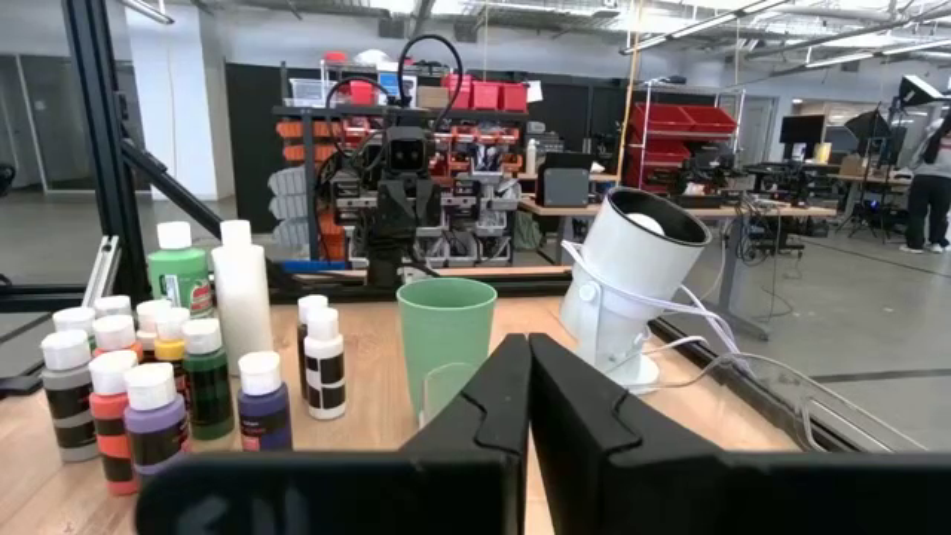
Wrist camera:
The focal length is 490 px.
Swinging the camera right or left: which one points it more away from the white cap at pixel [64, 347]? right
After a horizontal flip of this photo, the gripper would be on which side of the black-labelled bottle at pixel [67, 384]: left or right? left
